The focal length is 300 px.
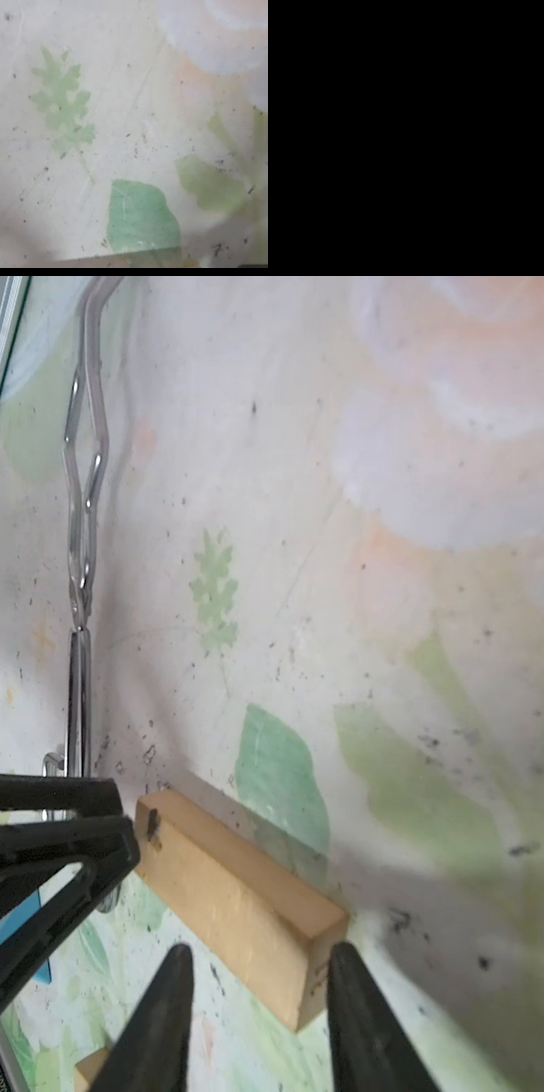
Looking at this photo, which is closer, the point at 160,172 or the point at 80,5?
the point at 80,5

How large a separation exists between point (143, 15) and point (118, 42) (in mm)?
15

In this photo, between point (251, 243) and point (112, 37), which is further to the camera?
point (251, 243)

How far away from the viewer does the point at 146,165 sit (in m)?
0.126

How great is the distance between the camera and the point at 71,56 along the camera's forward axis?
10.8 cm

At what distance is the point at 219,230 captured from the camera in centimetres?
14.9

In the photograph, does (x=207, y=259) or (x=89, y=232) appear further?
(x=207, y=259)

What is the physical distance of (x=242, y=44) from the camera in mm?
153

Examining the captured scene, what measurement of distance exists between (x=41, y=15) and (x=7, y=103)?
30mm

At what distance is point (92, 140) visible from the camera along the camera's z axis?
0.370ft

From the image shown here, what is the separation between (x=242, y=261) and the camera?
0.517 feet

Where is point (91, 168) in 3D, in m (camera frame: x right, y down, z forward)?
(-0.016, 0.012, 0.112)

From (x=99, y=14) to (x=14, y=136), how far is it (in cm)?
5.1

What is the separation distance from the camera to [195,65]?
0.139 meters

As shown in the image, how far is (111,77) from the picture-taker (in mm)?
117

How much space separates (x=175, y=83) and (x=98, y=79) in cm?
3.5

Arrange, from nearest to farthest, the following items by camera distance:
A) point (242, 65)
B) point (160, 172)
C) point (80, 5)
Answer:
1. point (80, 5)
2. point (160, 172)
3. point (242, 65)

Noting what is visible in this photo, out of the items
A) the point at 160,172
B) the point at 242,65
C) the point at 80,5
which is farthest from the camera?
the point at 242,65

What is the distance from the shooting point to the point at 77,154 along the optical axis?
10.9 centimetres

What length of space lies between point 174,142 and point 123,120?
2.6 cm

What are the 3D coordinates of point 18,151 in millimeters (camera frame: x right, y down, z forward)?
(-39, 5, 97)

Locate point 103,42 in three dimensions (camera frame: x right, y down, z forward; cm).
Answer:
(-1.2, -3.1, 11.5)

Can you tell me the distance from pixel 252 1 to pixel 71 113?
9.6 cm
